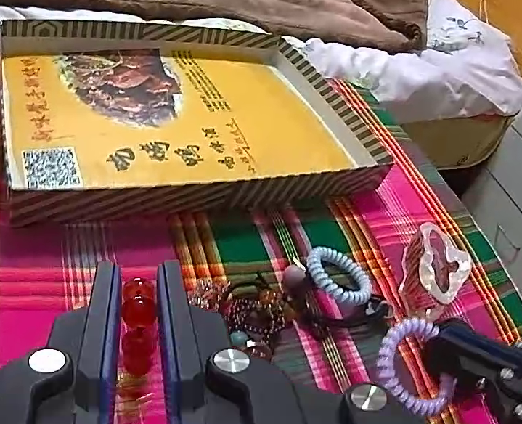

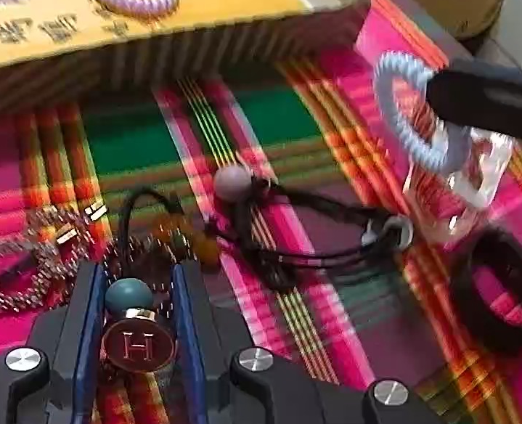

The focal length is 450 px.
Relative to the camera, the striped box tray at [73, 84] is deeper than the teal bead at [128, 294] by 58 millimetres.
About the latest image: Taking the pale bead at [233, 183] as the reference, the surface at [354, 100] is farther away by 70 millimetres.
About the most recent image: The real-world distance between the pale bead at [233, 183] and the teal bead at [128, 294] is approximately 71 millimetres.
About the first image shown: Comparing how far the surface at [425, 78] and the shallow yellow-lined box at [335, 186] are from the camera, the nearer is the shallow yellow-lined box at [335, 186].
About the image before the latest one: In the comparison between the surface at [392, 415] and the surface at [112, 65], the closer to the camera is the surface at [392, 415].
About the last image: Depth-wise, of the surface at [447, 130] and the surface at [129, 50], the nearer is the surface at [447, 130].
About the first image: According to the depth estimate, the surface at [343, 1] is 1097 millimetres from the camera.
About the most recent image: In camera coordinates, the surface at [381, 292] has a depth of 181 millimetres.
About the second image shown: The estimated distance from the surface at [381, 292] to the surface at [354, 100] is 115 millimetres.
